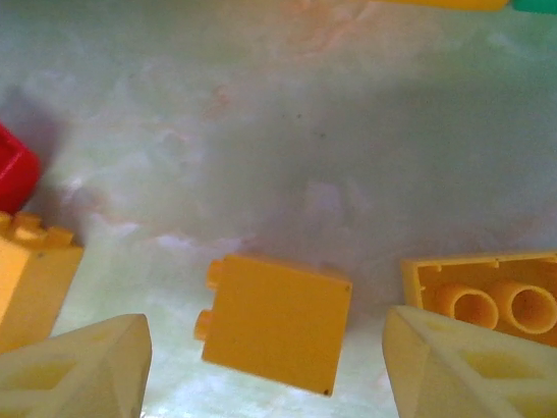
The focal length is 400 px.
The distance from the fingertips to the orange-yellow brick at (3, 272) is 9.2 centimeters.
